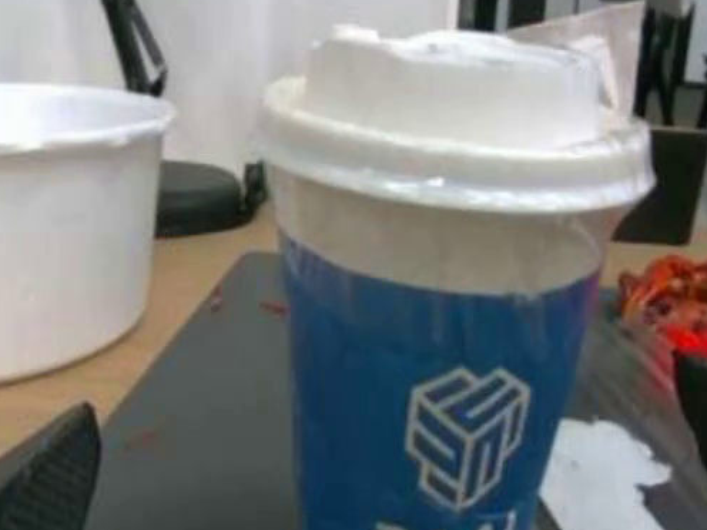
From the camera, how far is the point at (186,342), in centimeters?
38.4cm

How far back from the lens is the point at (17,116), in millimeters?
475mm

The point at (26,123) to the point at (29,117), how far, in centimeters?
0.4cm

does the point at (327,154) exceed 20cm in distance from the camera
Nope

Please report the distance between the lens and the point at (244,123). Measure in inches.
30.2in

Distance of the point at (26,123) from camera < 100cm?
Yep

